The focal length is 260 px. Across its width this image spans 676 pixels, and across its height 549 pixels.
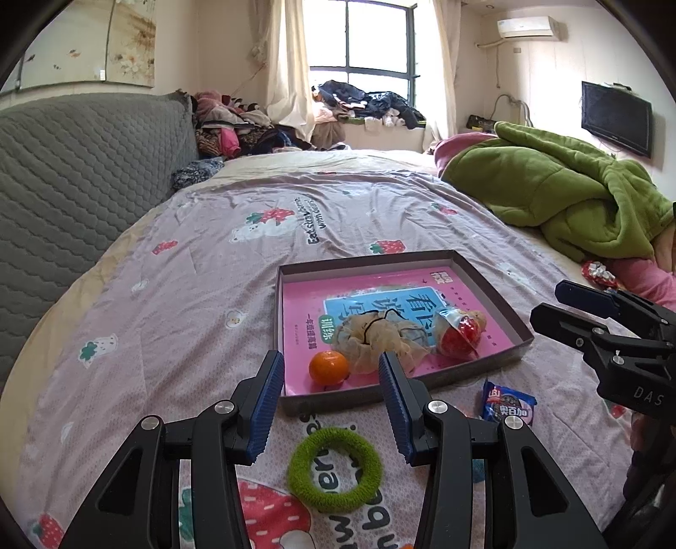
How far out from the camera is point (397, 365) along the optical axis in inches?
4.03

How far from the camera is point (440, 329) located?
26.4 centimetres

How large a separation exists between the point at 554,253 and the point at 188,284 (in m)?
0.814

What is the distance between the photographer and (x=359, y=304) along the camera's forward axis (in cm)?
35.5

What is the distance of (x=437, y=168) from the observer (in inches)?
34.56

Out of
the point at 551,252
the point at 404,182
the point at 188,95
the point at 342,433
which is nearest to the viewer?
the point at 342,433

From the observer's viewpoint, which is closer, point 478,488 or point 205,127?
point 478,488

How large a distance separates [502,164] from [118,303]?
39.74 inches

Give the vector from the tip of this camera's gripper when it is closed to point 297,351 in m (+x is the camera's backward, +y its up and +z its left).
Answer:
(-0.160, -0.036, 0.041)

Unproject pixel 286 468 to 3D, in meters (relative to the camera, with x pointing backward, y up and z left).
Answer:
(-0.181, -0.151, 0.040)

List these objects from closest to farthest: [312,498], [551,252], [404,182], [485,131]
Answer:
[312,498] < [551,252] < [404,182] < [485,131]

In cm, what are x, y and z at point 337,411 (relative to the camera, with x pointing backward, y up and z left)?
(-23.0, -11.5, -0.4)

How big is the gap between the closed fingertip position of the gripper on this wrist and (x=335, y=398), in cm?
10.9

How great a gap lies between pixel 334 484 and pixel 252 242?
1.453 ft

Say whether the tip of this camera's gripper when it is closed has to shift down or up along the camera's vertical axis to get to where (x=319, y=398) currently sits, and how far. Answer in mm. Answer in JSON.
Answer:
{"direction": "down", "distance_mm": 62}

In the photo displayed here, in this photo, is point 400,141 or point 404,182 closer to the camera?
point 404,182

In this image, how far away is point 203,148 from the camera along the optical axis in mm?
1384

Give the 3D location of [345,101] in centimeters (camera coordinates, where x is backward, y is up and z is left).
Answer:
(-237.6, 211.4, -12.7)

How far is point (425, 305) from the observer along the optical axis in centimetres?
34.8

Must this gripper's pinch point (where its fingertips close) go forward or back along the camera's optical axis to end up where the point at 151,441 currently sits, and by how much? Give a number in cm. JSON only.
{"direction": "back", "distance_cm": 7.7}

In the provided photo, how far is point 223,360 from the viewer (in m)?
0.272

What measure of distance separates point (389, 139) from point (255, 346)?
2.913 metres

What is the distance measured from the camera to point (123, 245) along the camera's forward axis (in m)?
0.532

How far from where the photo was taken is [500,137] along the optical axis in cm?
66.3

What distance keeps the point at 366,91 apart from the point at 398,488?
3.646 metres

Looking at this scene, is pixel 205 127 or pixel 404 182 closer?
pixel 404 182

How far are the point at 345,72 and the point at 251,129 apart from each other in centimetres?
194.2
